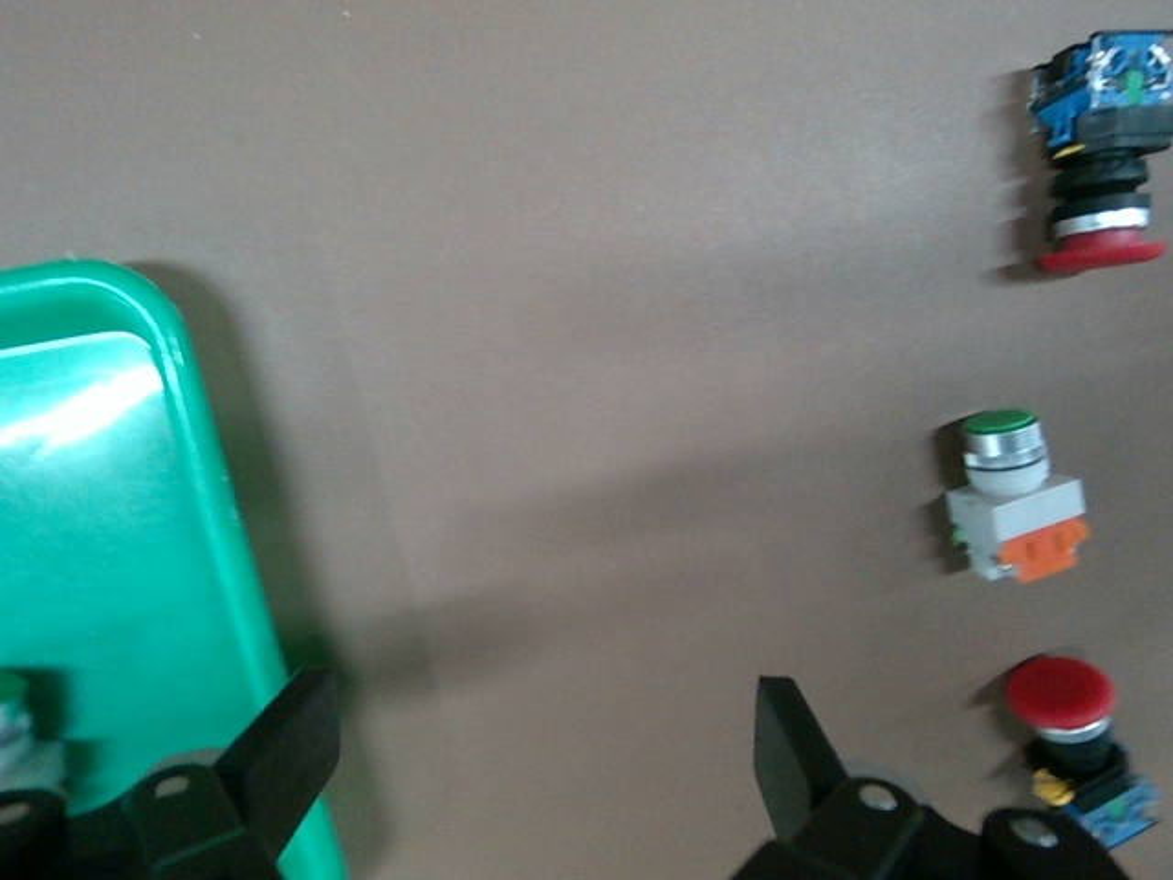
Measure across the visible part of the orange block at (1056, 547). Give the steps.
Actual size ≈ 3.1 cm
Edges: (1010, 564), (1085, 538)
Size in the image = sqrt((1085 - 1010)^2 + (564 - 538)^2) = 79 px
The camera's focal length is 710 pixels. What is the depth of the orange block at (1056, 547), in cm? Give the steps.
Distance from the camera = focal length * actual size / size in the image = 710 * 3.1 / 79 = 27.9 cm
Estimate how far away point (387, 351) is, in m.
0.254
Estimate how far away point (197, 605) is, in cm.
25.9
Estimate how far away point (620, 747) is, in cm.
29.3
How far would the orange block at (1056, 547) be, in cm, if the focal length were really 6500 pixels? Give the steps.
Distance from the camera = focal length * actual size / size in the image = 6500 * 3.1 / 79 = 255.1 cm
